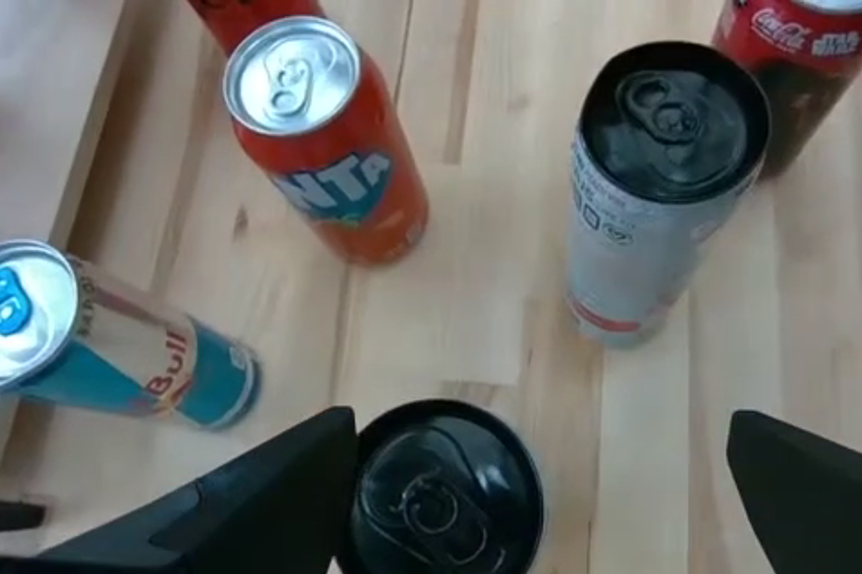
Question: From the camera's view, which side of the blue can seen at 47,334 should you push, left or right, to slide it toward the black-topped can seen at 672,134?
Answer: left

Question: Consider two statements: the blue can seen at 47,334 is to the right of the black-topped can seen at 672,134, and the blue can seen at 47,334 is to the left of the black-topped can seen at 672,134. Which statement holds, the second claim or the first claim?
Answer: the second claim

Question: With y pointing up, when moving the mouse from the blue can seen at 47,334 to the black-topped can seen at 672,134, is the vertical offset positive or negative?
Answer: positive

Question: Scanning upward from the bottom edge of the image, which of the black-topped can seen at 672,134 or the blue can seen at 47,334 do you hit first?
Answer: the blue can

